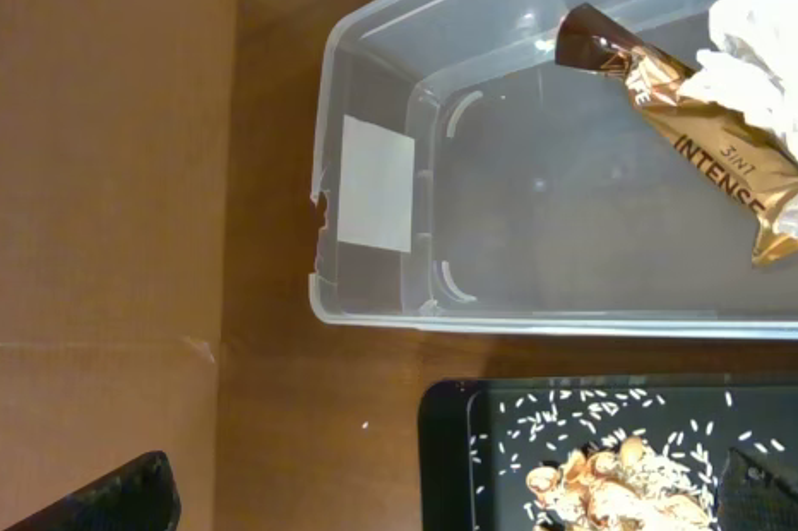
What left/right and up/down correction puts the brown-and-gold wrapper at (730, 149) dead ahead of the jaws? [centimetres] right: 13.0, up: 1.4
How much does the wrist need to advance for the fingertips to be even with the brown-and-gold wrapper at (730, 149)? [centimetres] 18.9
